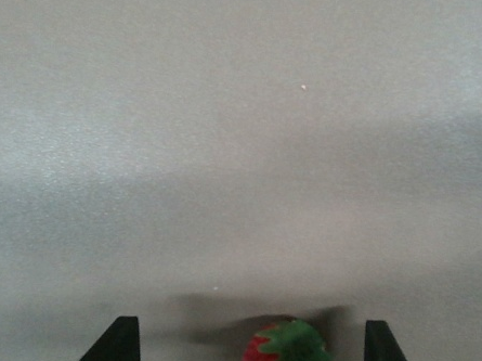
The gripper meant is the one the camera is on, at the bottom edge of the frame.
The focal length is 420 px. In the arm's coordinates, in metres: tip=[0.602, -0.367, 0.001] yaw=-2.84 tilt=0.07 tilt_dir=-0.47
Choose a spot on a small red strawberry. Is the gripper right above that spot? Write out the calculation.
Small red strawberry: at (286, 357)
Spot straight below the gripper: (252, 346)
Gap right in the image ≈ 0.014 m
Gap up in the image ≈ 0.002 m
Image right, in the arm's axes = (cos(yaw), sin(yaw)) = (cos(-2.84), sin(-2.84)) = (-0.955, -0.297)
Image up, in the arm's axes = (-sin(yaw), cos(yaw)) = (0.297, -0.955)
Move = gap right × image right + gap up × image up = 0.014 × (-0.955, -0.297) + 0.002 × (0.297, -0.955) = (-0.013, -0.006) m
Goal = tip + move = (0.602, -0.367) + (-0.013, -0.006) = (0.589, -0.373) m
Distance to move = √((-0.013)² + (-0.006)²) = 0.014 m
Lined up (within 0.02 m)? 0.014 < 0.02, so yes
